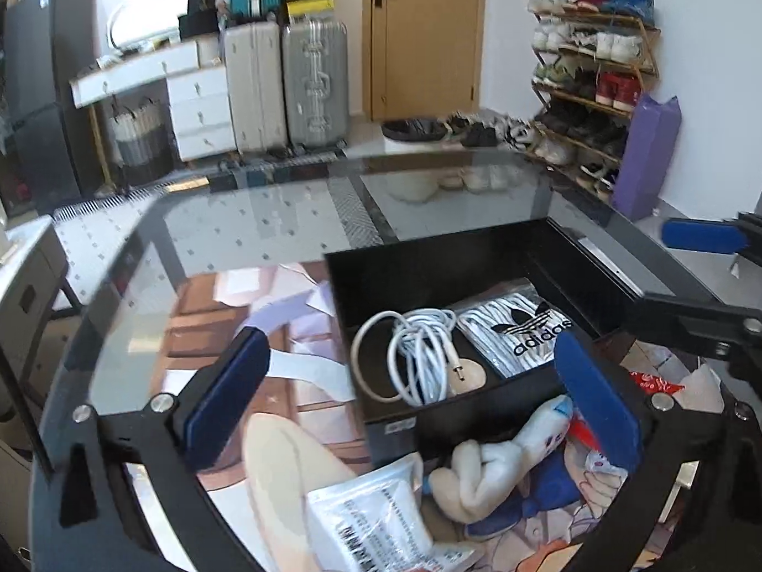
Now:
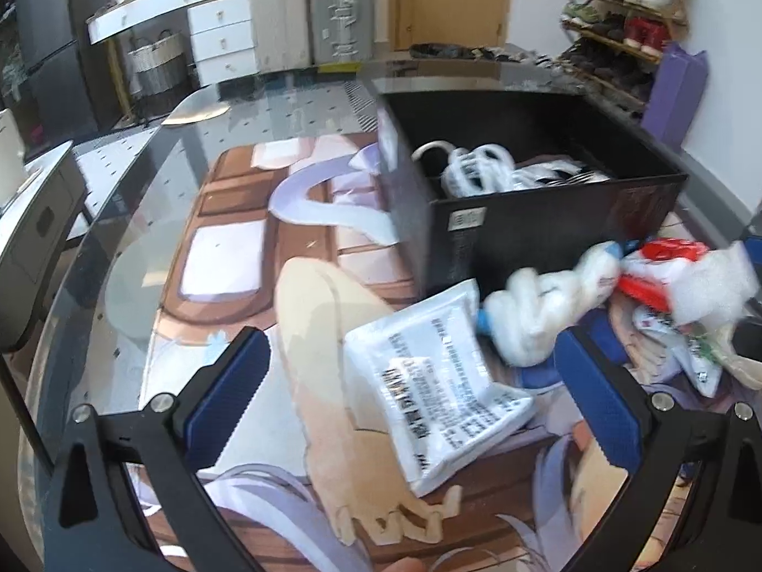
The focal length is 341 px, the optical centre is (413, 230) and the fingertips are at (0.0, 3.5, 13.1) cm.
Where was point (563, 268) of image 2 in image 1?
[505, 438]
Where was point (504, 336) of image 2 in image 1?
[447, 504]
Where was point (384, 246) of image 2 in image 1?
[341, 403]
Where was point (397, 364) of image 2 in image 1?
[353, 523]
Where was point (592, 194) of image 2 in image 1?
[532, 373]
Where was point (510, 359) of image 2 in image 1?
[454, 519]
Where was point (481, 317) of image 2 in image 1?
[426, 486]
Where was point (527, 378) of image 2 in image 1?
[474, 527]
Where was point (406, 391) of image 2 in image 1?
[361, 546]
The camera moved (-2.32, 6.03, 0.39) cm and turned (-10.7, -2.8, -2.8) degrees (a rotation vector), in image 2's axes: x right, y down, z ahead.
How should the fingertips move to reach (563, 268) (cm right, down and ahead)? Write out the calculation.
Same point in image 1: (505, 438)
Lens distortion: too large to triangulate
Depth: about 17.9 cm
Right of the camera: about 8.5 cm
Down from the camera: about 2.1 cm
Offset = (right, down, depth) - fingertips = (8.5, 2.1, 17.9) - (0.0, 3.5, 13.1) = (8.5, -1.4, 4.8) cm
If I closed now, would that point be between the fingertips? no
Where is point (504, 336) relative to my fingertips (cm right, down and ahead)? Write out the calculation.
Same point in image 1: (447, 504)
Lens distortion: too large to triangulate
Depth: about 13.9 cm
Right of the camera: about 4.0 cm
Down from the camera: about 4.6 cm
Offset = (right, down, depth) - fingertips = (4.0, 4.6, 13.9) - (0.0, 3.5, 13.1) = (4.0, 1.1, 0.8) cm
If I closed now, would that point be between the fingertips? maybe
